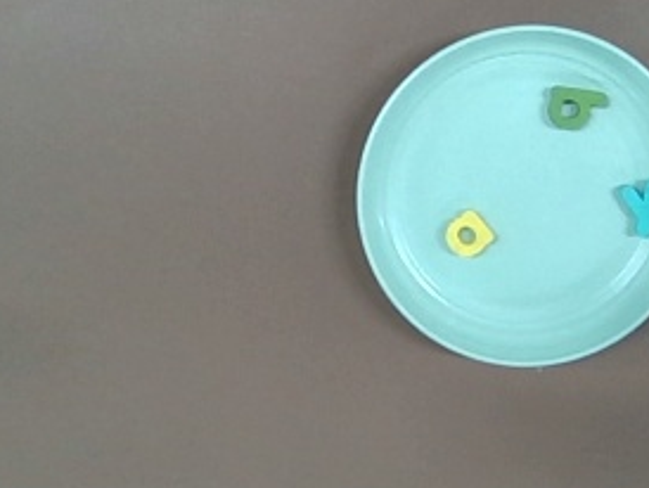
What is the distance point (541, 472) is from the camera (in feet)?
1.888

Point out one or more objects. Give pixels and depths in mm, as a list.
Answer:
- dark green letter (574, 107): 523 mm
- green plate (534, 313): 550 mm
- yellow letter (467, 233): 544 mm

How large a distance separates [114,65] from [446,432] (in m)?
0.303

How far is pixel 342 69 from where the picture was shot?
0.541 meters

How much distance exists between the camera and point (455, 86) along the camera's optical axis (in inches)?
20.78

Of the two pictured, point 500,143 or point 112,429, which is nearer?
point 500,143

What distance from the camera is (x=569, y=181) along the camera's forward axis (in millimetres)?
534

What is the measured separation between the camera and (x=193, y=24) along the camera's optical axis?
54.4 centimetres

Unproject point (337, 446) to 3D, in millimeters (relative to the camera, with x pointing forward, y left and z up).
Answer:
(585, -9, -128)

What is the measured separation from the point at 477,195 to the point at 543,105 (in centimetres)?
6.6

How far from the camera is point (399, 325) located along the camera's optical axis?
56.7cm

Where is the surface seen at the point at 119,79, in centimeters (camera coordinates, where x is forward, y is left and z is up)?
(55.4, 12.1, 9.8)

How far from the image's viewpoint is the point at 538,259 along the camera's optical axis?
0.545m

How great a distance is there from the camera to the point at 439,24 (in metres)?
0.531

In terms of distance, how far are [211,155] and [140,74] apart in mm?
63

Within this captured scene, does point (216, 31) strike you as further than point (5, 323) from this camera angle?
No

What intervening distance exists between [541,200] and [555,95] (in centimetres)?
6.2
